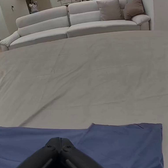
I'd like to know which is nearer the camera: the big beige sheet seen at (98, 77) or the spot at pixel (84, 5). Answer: the big beige sheet seen at (98, 77)
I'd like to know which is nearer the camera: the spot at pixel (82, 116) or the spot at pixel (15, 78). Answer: the spot at pixel (82, 116)
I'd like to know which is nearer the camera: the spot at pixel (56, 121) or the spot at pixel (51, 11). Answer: the spot at pixel (56, 121)
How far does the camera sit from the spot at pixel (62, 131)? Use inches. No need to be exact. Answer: 12 inches
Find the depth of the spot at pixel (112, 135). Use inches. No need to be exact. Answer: 11 inches
